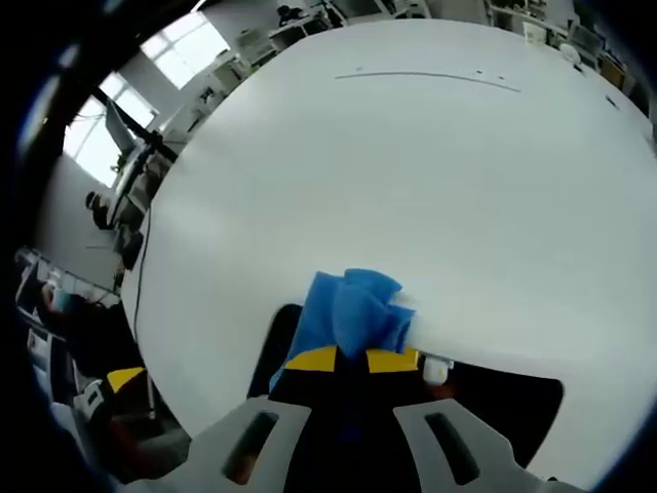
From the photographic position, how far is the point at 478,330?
11.1 cm

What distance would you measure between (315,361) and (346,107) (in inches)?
10.90

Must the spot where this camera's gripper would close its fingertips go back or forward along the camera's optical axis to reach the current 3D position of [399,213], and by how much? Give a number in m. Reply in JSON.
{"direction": "forward", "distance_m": 0.031}

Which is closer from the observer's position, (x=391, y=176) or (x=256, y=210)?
(x=391, y=176)

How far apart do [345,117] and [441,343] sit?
0.825 feet

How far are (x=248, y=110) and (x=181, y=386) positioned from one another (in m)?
0.493

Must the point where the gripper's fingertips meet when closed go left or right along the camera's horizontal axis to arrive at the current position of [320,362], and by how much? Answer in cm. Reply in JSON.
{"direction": "left", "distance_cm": 2.0}

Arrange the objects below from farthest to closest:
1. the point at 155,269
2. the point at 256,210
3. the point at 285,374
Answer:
1. the point at 155,269
2. the point at 256,210
3. the point at 285,374

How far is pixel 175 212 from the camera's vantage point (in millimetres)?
306

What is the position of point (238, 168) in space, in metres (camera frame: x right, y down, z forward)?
(-0.142, -0.114, 0.263)

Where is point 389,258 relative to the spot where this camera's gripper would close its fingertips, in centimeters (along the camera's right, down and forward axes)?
(2.3, -5.0, 2.2)

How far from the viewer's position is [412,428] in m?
0.046

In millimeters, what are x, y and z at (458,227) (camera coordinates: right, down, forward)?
(85, -17, 140)

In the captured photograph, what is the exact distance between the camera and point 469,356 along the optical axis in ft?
0.351

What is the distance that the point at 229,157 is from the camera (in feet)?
0.948

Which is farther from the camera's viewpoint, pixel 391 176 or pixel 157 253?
pixel 157 253

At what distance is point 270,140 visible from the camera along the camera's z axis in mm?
261

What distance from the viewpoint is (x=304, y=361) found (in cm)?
8.8

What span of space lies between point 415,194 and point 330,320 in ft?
0.375

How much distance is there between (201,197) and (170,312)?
0.177m

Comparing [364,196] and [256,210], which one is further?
[256,210]

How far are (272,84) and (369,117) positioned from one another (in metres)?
0.345

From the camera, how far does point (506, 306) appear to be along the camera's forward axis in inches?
4.29

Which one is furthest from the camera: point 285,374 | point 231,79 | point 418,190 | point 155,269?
point 231,79

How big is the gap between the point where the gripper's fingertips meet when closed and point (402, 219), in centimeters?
9.1

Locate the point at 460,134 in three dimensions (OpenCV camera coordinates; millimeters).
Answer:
(118, -115, 166)

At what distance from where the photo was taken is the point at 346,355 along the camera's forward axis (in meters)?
0.100
